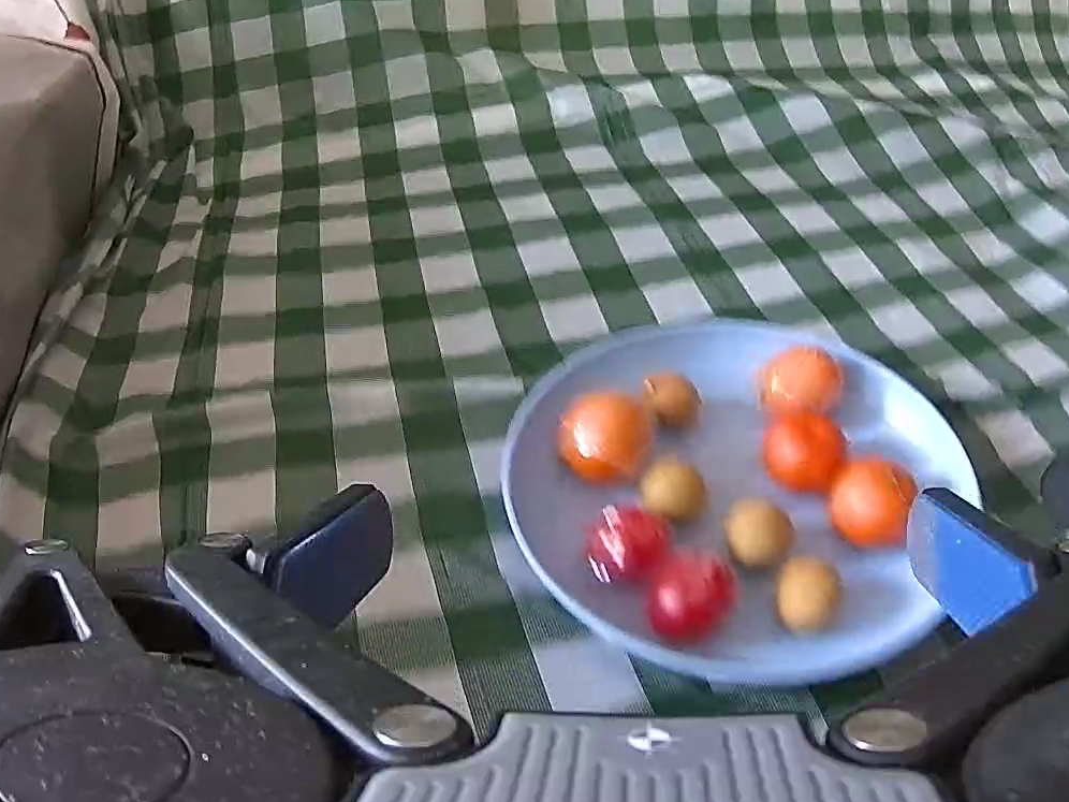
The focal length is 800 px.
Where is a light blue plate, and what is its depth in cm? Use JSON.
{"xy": [882, 417], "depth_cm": 36.0}
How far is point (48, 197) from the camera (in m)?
0.358
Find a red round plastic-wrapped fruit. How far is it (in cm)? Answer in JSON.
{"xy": [691, 591], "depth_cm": 26.4}
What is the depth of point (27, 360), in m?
0.316
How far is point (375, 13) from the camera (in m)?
0.579
